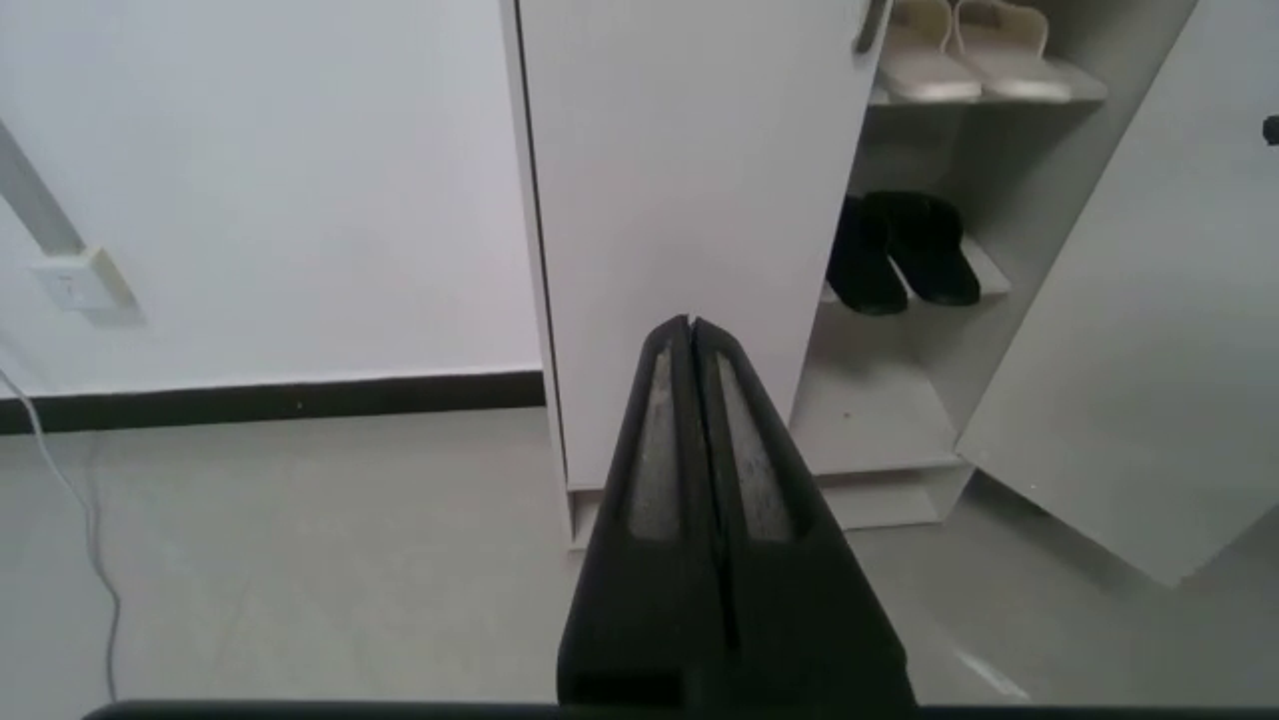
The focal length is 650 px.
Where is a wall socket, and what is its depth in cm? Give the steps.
Pixel: (82, 281)
Opposite edges: (46, 291), (120, 275)
Apparent size = √((120 - 46)² + (291 - 275)²) = 76 px
Physical size ≈ 9.3 cm
Depth = focal length × physical size / apparent size = 650 × 9.3 / 76 = 79.5 cm
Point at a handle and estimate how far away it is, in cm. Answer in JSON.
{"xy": [864, 43], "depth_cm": 45.0}
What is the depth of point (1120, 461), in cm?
68.7
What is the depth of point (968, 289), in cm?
71.6
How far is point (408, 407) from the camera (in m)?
1.035
